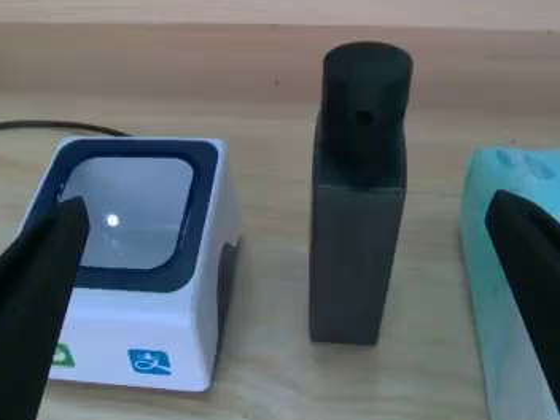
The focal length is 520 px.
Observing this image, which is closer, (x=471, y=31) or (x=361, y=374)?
(x=361, y=374)

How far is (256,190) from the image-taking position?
14.84 inches

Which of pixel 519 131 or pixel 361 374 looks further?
pixel 519 131

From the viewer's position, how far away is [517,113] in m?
0.444

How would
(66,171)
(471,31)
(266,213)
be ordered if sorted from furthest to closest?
(471,31)
(266,213)
(66,171)

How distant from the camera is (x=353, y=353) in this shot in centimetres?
28.1

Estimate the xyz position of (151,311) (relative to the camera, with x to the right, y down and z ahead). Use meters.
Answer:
(-0.054, 0.043, 0.214)

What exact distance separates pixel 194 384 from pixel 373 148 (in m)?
0.139

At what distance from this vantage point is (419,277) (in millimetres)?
323

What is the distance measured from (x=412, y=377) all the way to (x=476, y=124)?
24.5cm

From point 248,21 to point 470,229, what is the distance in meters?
0.343

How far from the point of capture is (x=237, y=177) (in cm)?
38.6

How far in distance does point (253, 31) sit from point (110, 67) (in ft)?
0.487

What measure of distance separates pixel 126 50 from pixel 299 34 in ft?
0.574

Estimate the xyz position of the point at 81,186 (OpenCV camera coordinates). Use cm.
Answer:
(-10.5, -1.2, 27.1)

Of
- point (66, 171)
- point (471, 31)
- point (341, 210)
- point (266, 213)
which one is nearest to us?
point (341, 210)

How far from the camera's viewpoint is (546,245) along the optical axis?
108 millimetres

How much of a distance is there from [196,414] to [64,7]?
1.554 ft

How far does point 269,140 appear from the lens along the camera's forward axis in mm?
424

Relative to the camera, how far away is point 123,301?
0.709 ft

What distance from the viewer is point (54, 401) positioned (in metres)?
0.247

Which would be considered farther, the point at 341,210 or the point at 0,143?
the point at 0,143

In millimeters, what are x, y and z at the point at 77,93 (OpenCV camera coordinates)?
(-184, -106, 464)
